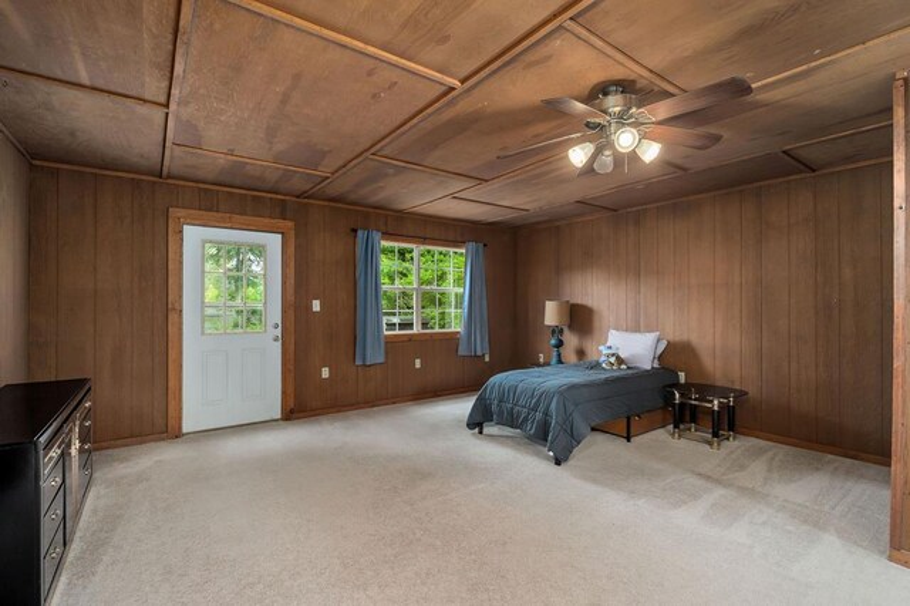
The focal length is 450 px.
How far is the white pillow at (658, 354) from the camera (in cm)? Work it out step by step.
Opposite edges: (664, 338), (654, 367)
Actual size ≈ 32.7 cm
Size in pixels = sqrt((664 - 654)^2 + (367 - 338)^2) = 31 px
Depth = focal length * actual size / size in pixels = 450 * 32.7 / 31 = 474.7 cm
